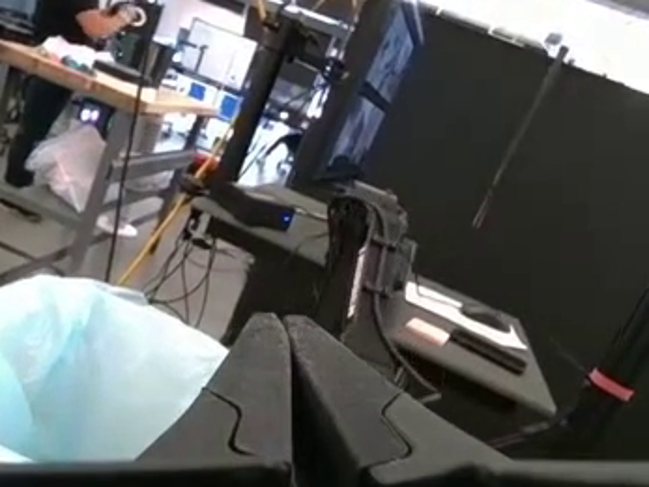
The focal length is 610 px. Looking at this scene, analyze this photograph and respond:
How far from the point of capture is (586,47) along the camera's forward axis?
4.148 metres

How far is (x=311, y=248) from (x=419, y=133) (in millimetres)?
1587

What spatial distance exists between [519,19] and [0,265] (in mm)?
3514

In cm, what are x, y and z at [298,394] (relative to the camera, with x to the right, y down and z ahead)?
(-0.4, 2.1, 8.3)

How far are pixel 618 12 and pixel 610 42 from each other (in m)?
0.181

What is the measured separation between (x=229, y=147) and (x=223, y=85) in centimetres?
363.0

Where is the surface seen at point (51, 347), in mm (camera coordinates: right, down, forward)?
(-209, 80, 440)

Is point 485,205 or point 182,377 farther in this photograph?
point 485,205

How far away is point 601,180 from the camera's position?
258.5cm

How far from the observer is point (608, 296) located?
265.4cm

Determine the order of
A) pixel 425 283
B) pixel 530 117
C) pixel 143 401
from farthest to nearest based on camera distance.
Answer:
pixel 530 117
pixel 425 283
pixel 143 401

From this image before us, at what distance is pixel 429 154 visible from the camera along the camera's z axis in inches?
105.64

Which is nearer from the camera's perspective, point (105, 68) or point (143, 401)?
point (143, 401)

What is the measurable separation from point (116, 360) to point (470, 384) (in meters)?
0.854

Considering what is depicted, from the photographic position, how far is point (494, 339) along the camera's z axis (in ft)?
4.678

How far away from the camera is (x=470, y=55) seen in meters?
2.588

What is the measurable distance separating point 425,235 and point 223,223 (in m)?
1.648

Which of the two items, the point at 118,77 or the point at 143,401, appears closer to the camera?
the point at 143,401

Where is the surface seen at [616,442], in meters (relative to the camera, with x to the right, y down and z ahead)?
(1.321, 0.914, 2.984)

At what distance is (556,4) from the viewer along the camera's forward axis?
4.113m

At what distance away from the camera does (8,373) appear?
15.03 inches

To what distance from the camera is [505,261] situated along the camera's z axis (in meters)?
2.710

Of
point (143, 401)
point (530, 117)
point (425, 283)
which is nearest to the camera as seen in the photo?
point (143, 401)
